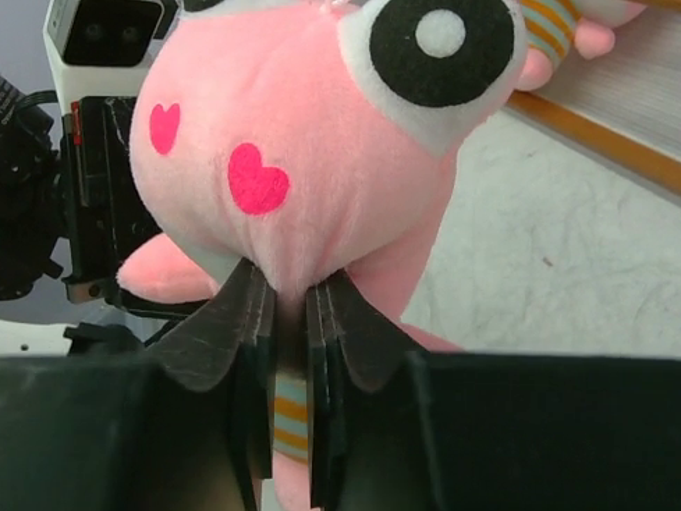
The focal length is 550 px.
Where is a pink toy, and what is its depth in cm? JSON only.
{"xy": [304, 119], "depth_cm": 11.3}
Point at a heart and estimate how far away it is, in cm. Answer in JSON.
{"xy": [258, 185], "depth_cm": 11.3}
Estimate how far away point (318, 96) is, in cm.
11.5
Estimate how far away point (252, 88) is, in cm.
11.9
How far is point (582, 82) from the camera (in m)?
0.537
